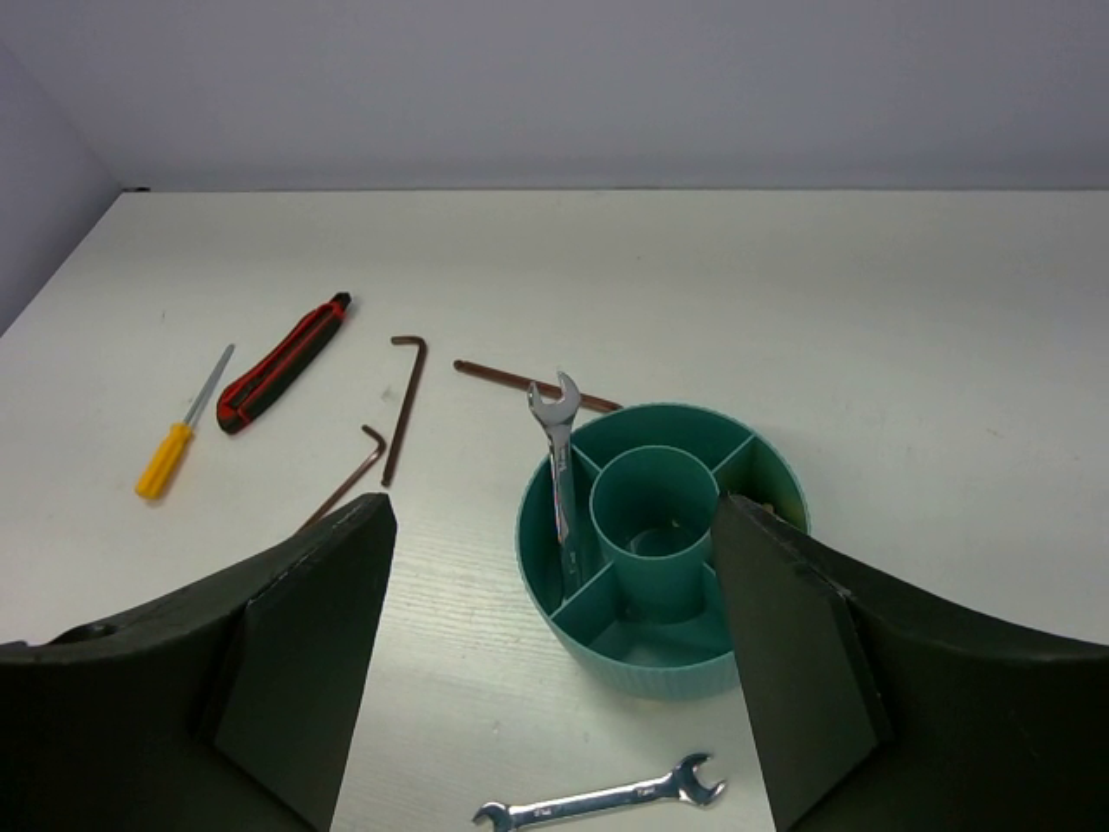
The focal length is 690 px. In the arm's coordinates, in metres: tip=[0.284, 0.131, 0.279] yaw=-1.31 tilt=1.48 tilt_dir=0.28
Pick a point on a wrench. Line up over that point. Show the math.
Wrench: pixel (680, 787)
Going straight down, the gripper lands at: (654, 744)
Gap right in the picture ≈ 0.012 m
Gap up in the picture ≈ -0.022 m
Picture right, in the arm's axes = (cos(yaw), sin(yaw)) = (cos(-1.31), sin(-1.31)) = (0.258, -0.966)
Picture up, in the arm's axes = (-sin(yaw), cos(yaw)) = (0.966, 0.258)
Move = gap right * picture right + gap up * picture up = 0.012 * (0.258, -0.966) + (-0.022) * (0.966, 0.258) = (-0.018, -0.017) m
Target = tip + move = (0.284, 0.131) + (-0.018, -0.017) = (0.266, 0.114) m
Length of the move = sqrt((-0.018)^2 + (-0.017)^2) = 0.025 m
Lined up to begin with (within 0.02 m)? 0.025 >= 0.02, so no
